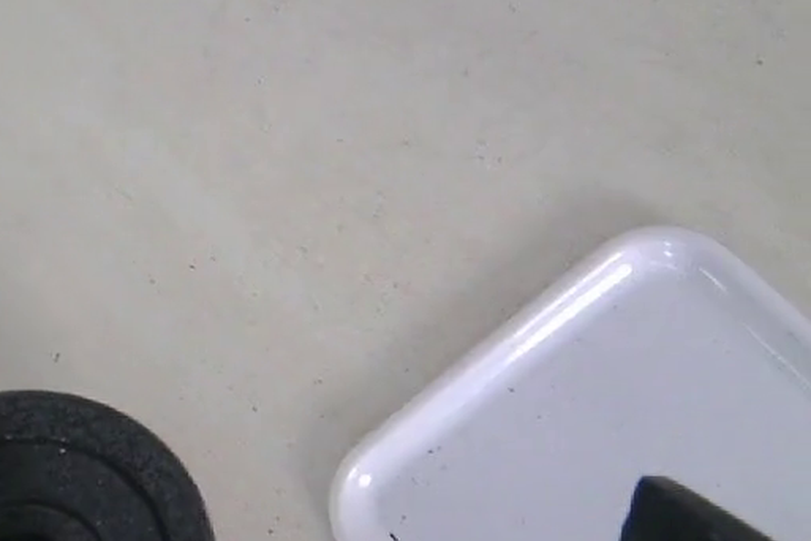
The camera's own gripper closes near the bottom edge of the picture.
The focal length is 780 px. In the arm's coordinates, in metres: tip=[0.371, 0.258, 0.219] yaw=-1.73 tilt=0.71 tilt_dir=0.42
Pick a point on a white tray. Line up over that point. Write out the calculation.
White tray: at (661, 361)
Where the gripper would land: (521, 516)
Error right in the image ≈ 0.055 m
Error up in the image ≈ 0.061 m
Image right, in the arm's axes = (cos(yaw), sin(yaw)) = (cos(-1.73), sin(-1.73)) = (-0.159, -0.987)
Image up, in the arm's axes = (-sin(yaw), cos(yaw)) = (0.987, -0.159)
Move = error right × image right + error up × image up = 0.055 × (-0.159, -0.987) + 0.061 × (0.987, -0.159) = (0.051, -0.064) m
Goal = tip + move = (0.371, 0.258) + (0.051, -0.064) = (0.422, 0.194) m
Length of the move = √(0.051² + (-0.064)²) = 0.082 m
Lined up before moving (within 0.02 m)? 0.082 ≥ 0.02, so no
